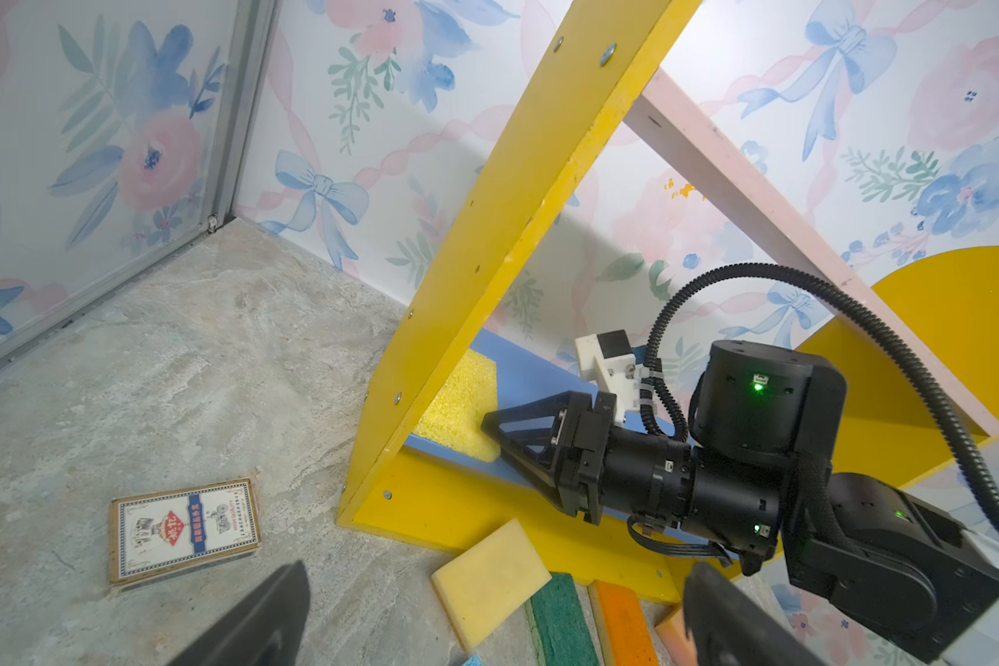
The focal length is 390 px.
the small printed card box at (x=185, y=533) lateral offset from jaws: Left 22.9 centimeters.
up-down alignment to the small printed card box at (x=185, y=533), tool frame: Down 15.2 centimeters.
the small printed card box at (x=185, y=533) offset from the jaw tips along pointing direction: 14.9 centimeters.
